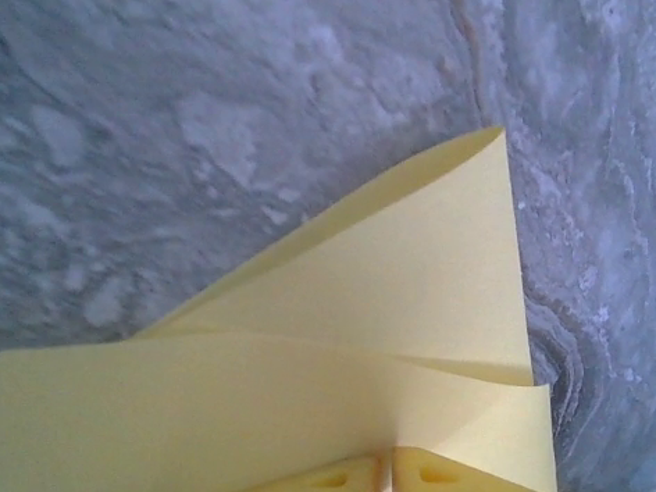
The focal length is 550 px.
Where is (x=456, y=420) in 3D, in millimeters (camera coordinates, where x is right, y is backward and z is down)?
(23, -96, 32)

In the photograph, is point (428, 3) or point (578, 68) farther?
point (578, 68)

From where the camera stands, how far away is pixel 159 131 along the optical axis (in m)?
0.056

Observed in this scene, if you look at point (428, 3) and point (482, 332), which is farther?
point (482, 332)

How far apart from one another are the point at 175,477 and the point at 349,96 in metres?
0.051

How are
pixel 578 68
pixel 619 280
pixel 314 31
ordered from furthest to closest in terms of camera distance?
pixel 619 280 → pixel 578 68 → pixel 314 31

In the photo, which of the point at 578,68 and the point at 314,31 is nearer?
the point at 314,31

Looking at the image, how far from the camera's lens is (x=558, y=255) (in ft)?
0.344

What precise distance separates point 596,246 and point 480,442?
0.049 m

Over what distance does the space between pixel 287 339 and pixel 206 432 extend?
0.015 metres

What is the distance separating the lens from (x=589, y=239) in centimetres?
11.1

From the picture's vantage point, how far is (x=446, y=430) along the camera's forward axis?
9.5 centimetres

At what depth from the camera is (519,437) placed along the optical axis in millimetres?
111

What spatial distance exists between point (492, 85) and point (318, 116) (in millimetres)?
31

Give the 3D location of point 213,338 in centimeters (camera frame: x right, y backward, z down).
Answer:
(-1.3, -6.4, 1.1)

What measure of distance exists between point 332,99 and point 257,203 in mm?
15

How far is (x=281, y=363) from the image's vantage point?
70 millimetres

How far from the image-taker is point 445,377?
0.091m

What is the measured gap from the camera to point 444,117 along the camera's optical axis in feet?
0.254

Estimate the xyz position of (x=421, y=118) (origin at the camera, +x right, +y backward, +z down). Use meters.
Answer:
(0.013, -0.075, -0.017)

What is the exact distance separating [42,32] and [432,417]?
0.077 m

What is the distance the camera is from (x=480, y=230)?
0.086 meters

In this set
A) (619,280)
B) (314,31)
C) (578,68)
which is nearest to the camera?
(314,31)
